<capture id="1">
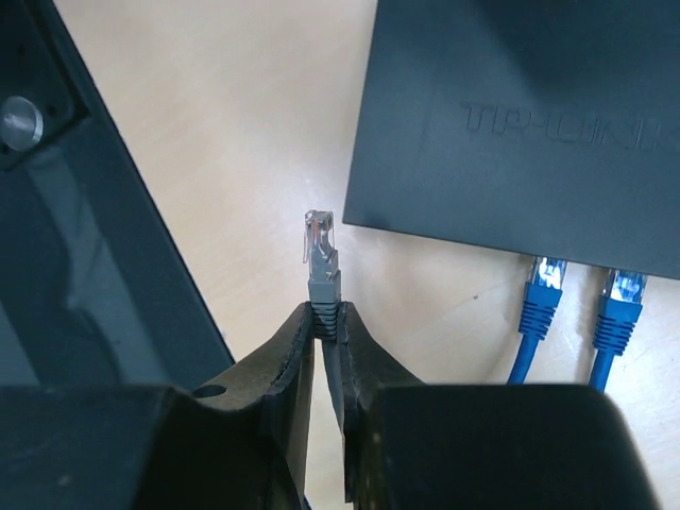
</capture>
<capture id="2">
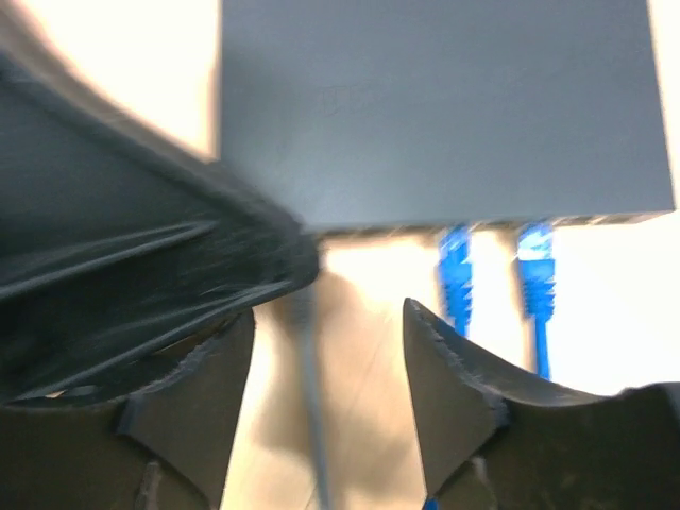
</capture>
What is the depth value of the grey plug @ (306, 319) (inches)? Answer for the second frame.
approx. 6.6 inches
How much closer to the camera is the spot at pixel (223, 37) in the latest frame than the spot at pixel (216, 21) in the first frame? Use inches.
2.1 inches
